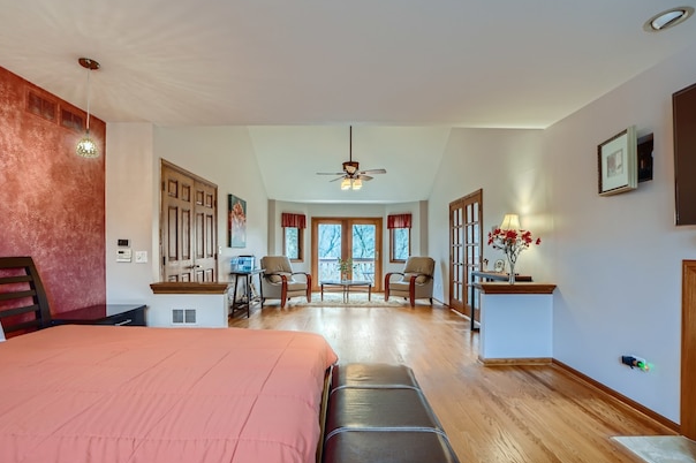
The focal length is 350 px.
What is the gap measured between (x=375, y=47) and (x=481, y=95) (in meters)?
1.12

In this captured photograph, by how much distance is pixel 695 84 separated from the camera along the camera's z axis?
2.06 m

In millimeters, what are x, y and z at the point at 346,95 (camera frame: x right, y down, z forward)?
(-16, -1090, 2845)

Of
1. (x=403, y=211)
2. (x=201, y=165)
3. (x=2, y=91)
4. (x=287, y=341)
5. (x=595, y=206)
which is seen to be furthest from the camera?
(x=403, y=211)

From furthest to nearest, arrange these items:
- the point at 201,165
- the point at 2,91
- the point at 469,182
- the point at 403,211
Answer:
the point at 403,211, the point at 469,182, the point at 201,165, the point at 2,91

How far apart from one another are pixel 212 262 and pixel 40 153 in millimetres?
2766

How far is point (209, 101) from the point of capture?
2928mm

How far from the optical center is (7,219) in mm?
2344

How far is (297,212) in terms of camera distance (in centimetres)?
917

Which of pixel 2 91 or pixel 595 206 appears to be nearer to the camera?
pixel 2 91

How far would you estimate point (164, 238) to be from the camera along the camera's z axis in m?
3.65

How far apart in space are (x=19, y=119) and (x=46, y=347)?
1684 millimetres

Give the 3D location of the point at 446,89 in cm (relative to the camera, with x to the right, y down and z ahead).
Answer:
(75, -109, 274)

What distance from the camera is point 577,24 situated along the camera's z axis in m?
1.94

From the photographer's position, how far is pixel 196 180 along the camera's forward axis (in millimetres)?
4562

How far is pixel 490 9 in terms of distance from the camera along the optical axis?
5.95 feet

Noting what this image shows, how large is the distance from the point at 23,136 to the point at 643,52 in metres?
4.14

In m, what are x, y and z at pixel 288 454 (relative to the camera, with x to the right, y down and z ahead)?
(-0.16, 0.61, 0.96)

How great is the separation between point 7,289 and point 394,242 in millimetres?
7641

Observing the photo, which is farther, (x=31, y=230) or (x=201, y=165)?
(x=201, y=165)

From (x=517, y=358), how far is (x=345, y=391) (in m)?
2.57

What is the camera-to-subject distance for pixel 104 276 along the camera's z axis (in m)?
3.27

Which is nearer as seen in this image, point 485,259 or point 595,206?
point 595,206
